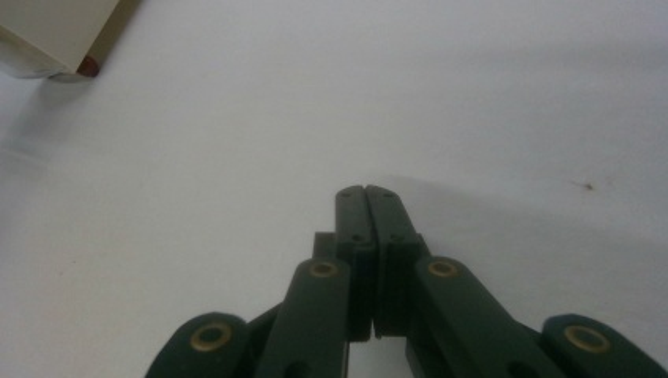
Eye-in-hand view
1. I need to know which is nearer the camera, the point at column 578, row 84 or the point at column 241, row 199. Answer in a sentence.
Of the point at column 578, row 84 and the point at column 241, row 199, the shallower in depth is the point at column 578, row 84.
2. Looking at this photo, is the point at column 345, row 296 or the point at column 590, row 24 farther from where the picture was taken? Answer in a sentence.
Measured from the camera, the farther of the point at column 345, row 296 and the point at column 590, row 24 is the point at column 590, row 24.
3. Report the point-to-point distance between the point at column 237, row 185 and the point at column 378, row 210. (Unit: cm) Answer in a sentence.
The segment joining the point at column 237, row 185 and the point at column 378, row 210 has a length of 9.9cm.
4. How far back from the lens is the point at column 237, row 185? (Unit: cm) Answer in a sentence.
From the lens, the point at column 237, row 185 is about 16.6cm away.
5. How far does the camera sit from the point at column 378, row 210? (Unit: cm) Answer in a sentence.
The point at column 378, row 210 is at a depth of 8.7cm.
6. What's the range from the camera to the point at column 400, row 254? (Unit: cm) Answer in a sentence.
The point at column 400, row 254 is at a depth of 7.3cm.
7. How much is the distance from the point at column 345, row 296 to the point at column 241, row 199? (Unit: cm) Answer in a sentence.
The real-world distance between the point at column 345, row 296 and the point at column 241, row 199 is approximately 11.1cm.
